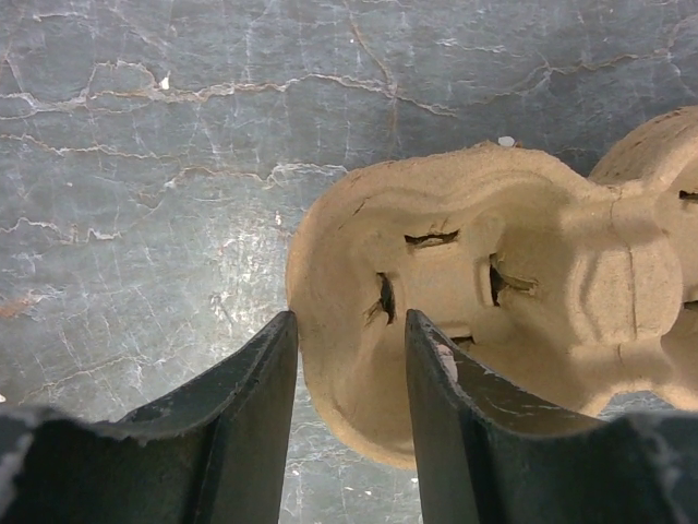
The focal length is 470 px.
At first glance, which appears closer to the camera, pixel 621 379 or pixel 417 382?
pixel 417 382

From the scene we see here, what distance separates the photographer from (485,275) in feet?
0.613

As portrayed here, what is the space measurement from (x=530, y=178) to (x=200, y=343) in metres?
0.176

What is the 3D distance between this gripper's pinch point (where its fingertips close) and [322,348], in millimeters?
14

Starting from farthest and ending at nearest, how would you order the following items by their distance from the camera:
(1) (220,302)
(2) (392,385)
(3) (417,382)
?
1. (1) (220,302)
2. (2) (392,385)
3. (3) (417,382)

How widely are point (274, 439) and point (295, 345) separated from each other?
1.50 inches

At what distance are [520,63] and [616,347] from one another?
12.9 cm

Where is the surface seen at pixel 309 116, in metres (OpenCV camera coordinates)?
(-0.018, -0.066, 0.216)

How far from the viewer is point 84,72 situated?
0.707 ft

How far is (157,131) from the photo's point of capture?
0.720 feet

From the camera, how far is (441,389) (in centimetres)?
8.7

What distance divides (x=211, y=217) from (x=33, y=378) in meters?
0.130

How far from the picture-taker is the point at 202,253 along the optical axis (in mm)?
230

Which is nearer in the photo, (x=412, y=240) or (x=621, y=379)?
(x=621, y=379)

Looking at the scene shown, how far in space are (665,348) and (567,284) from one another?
5.2cm

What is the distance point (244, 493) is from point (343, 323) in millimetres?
83

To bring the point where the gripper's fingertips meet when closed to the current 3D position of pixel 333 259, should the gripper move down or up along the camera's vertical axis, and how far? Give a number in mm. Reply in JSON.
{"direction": "up", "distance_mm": 20}

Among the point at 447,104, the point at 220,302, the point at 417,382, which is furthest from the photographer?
the point at 220,302

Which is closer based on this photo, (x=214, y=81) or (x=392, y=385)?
(x=392, y=385)

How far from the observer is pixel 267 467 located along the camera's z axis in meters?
0.097

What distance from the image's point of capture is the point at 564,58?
0.677 ft

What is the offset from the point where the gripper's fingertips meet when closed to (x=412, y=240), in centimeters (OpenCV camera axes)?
(2.5, -2.7, 3.5)

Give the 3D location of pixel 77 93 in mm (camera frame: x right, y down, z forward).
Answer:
(-125, -78, 217)

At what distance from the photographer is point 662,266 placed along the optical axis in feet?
0.480

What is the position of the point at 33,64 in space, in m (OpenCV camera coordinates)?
(-0.144, -0.090, 0.216)

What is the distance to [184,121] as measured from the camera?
0.218 metres

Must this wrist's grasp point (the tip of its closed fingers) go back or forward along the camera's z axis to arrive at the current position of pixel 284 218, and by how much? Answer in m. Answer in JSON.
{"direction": "forward", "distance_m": 0.076}
